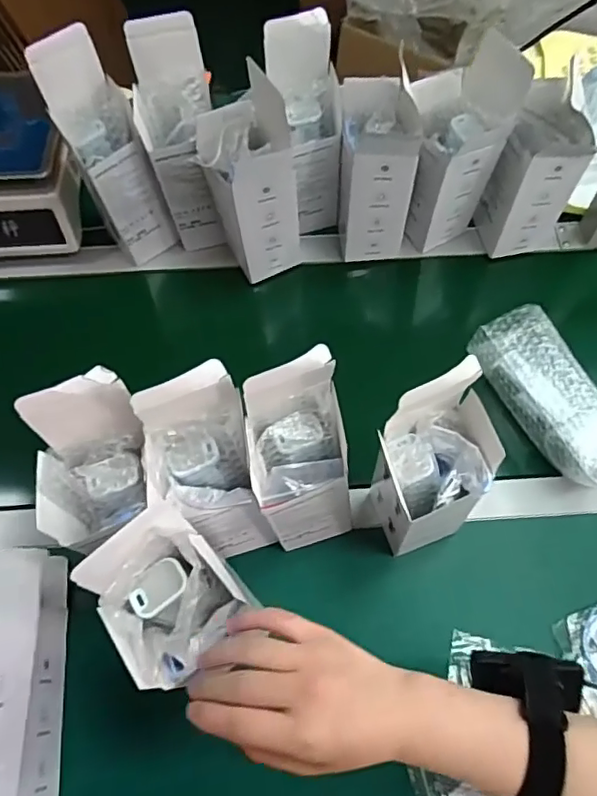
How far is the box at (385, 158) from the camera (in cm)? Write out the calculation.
Endpoints: (382, 77), (378, 260)
True span ≈ 21.3 cm
Span in pixels = sqrt((382 - 378)^2 + (260 - 77)^2) = 183 px
Focal length ≈ 560 px
Distance from the camera = focal length * true span / span in pixels = 560 * 21.3 / 183 = 65.2 cm
